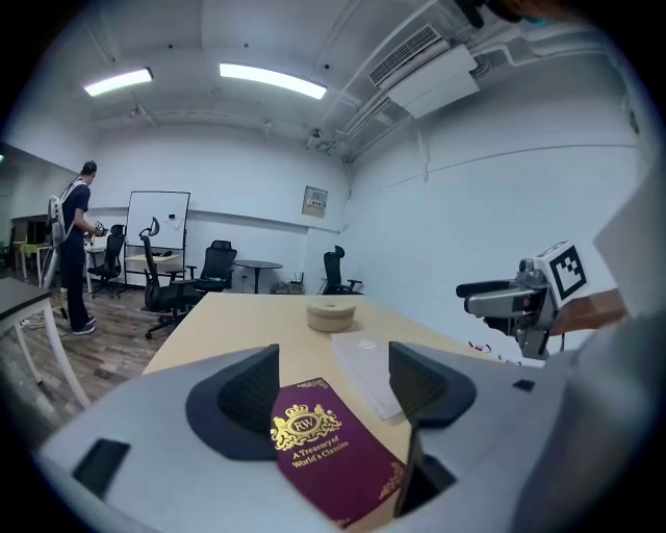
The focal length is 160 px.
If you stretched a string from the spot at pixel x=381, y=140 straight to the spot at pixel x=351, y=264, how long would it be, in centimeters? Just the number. 227.3
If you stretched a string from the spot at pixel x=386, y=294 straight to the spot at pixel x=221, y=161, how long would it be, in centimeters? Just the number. 336.6
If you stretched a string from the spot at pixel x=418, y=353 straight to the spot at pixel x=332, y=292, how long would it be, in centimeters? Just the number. 209.3
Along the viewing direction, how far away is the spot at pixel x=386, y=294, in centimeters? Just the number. 201.8
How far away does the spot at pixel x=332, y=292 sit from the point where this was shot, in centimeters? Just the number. 213.6
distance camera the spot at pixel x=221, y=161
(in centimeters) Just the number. 199.8
